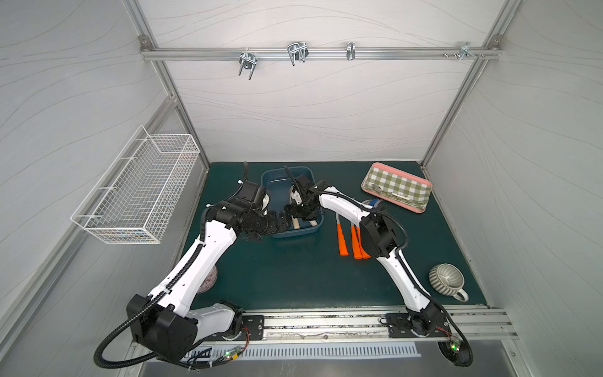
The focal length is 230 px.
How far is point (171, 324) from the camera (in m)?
0.371
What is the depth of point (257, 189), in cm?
60.4
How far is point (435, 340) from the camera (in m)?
0.733
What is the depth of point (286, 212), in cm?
90.0
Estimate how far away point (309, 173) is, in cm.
110.7
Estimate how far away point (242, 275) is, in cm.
85.7
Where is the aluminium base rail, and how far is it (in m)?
(295, 325), 0.767 m
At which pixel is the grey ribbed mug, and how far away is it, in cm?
(448, 279), 84.7 cm
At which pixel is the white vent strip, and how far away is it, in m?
(247, 351), 0.714 m
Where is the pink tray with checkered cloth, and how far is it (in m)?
(407, 190), 1.120 m
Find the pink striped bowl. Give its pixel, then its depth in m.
(210, 280), 0.836 m
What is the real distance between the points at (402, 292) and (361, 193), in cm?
52.6
